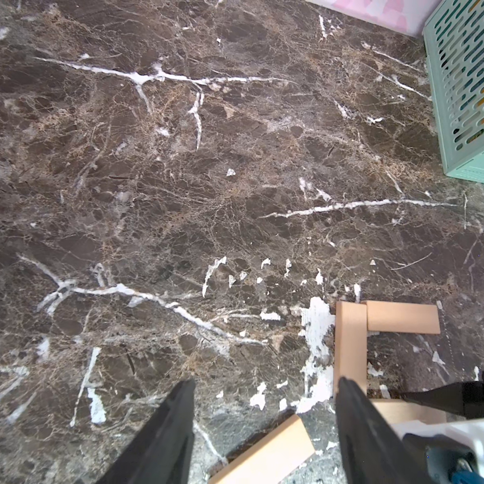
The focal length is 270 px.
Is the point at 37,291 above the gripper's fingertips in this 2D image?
yes
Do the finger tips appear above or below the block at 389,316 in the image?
below
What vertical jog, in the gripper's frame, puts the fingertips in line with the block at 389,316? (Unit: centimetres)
down 10.8 cm
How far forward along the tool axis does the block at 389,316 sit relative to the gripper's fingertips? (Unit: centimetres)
about 16.0 cm
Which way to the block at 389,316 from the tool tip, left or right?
right
